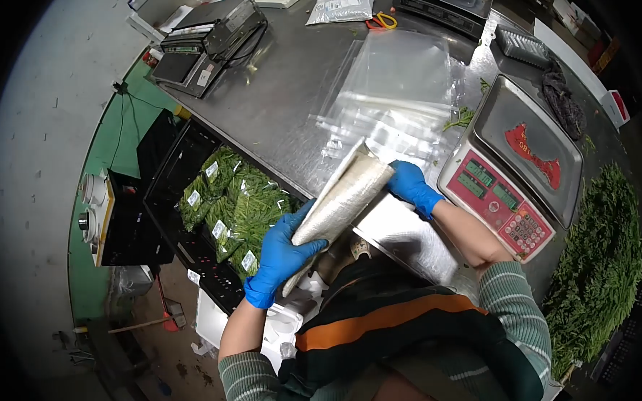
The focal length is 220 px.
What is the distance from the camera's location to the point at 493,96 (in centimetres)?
33.6

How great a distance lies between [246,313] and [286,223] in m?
0.159

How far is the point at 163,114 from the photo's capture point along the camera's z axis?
1194mm

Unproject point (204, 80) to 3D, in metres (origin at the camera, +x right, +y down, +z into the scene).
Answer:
(-0.434, -0.449, 0.652)

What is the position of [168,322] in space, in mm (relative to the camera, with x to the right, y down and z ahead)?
(-1432, 1112, 1456)

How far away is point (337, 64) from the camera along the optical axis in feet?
1.823

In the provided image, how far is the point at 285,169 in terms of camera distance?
544 millimetres

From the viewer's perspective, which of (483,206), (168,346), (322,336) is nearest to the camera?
(322,336)

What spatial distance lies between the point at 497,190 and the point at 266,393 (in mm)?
526

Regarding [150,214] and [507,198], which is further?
[150,214]

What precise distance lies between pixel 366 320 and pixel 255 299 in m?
0.170

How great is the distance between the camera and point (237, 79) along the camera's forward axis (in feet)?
2.167

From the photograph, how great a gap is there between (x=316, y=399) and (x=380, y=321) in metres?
0.115

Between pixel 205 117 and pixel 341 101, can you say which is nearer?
pixel 341 101

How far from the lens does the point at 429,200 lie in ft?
1.185

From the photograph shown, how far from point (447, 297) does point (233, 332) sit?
32.1 cm

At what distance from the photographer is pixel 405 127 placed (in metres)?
0.478

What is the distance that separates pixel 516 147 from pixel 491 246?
0.233 metres

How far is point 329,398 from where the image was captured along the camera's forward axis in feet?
0.488

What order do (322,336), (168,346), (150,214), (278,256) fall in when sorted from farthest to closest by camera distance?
(168,346)
(150,214)
(278,256)
(322,336)

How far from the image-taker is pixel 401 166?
0.416 metres

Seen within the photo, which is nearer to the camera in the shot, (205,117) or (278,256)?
(278,256)

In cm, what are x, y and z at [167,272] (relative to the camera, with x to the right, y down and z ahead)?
(-146.6, 67.1, 165.7)
